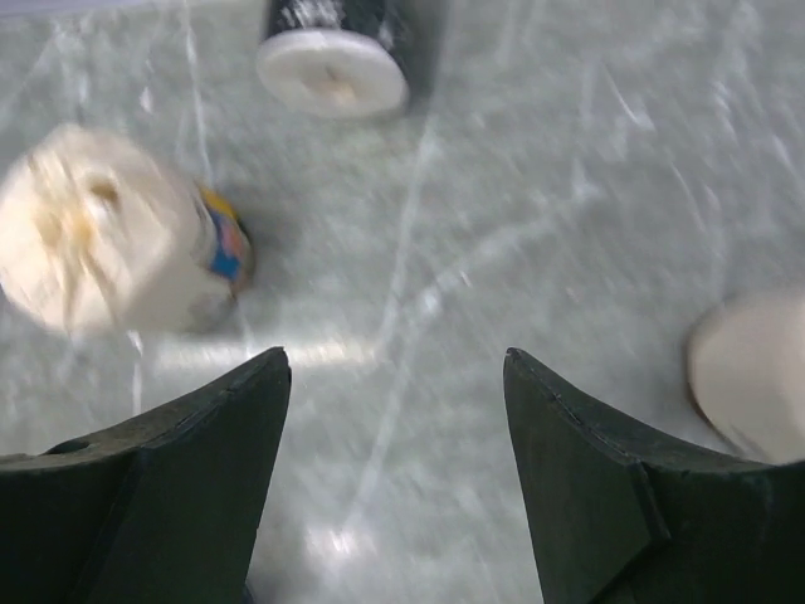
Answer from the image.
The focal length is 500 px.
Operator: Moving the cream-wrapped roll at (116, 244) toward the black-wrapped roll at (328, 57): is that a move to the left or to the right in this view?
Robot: Right.
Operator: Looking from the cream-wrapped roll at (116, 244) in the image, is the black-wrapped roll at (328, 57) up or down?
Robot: Up.
